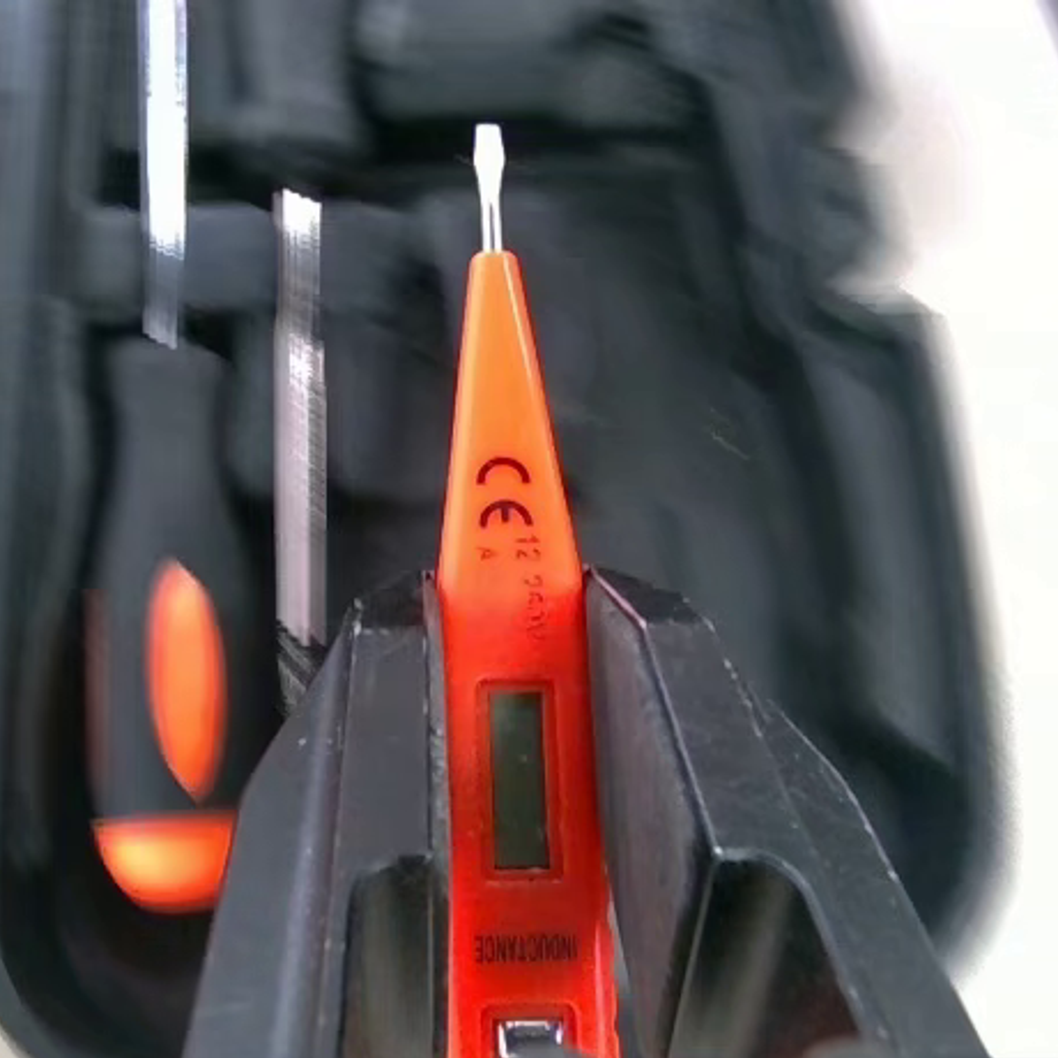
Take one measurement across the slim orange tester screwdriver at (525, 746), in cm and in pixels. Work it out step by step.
Actual span ≈ 7.9 cm
Endpoints: (517, 258), (531, 1021)
Apparent span = sqrt((531 - 517)^2 + (1021 - 258)^2) = 763 px
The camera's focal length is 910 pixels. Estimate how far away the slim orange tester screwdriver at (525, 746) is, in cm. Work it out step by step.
Distance from the camera = focal length * actual span / apparent span = 910 * 7.9 / 763 = 9.4 cm
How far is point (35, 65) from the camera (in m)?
0.16
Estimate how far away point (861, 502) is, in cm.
13.6
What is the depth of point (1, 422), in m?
0.14
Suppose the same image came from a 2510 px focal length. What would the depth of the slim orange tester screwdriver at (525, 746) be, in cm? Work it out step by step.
Distance from the camera = focal length * actual span / apparent span = 2510 * 7.9 / 763 = 26.0 cm
